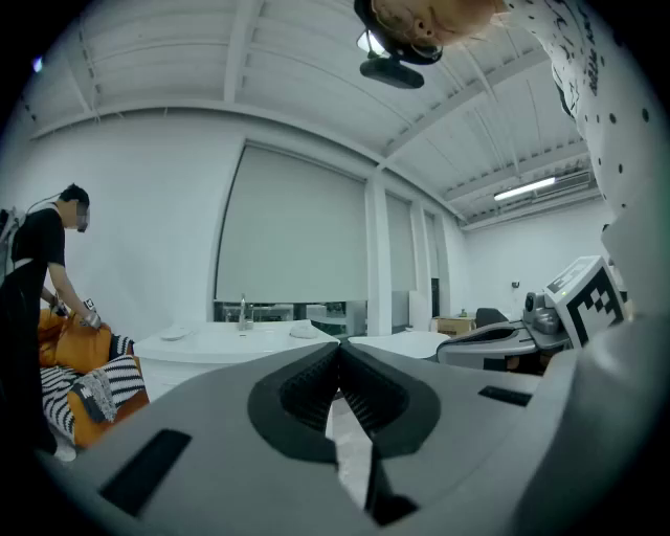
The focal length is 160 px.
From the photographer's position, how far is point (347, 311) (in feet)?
7.057

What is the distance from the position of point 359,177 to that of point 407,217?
1.118 meters

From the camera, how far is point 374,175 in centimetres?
191.4

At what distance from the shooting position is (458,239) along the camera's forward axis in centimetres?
326.2

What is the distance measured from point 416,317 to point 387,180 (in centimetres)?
217.3

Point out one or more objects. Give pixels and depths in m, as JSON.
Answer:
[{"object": "faucet", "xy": [242, 310], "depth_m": 0.924}, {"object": "white sink counter", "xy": [225, 341], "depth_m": 0.693}]

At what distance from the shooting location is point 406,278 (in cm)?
228.6

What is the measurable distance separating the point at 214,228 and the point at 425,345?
5.971 feet

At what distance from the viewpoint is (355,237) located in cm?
181.7

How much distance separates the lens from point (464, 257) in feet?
11.074

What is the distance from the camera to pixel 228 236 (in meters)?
1.117

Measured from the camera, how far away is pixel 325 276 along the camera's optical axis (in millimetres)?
1555

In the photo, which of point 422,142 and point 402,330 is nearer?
point 422,142

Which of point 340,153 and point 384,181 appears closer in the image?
point 340,153

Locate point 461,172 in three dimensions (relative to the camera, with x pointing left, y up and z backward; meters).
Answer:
(-2.104, 1.640, -2.042)

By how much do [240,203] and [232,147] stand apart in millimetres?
520

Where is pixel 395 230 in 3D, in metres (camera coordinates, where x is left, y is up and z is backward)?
(-0.861, 0.559, -2.266)

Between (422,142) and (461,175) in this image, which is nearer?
(422,142)
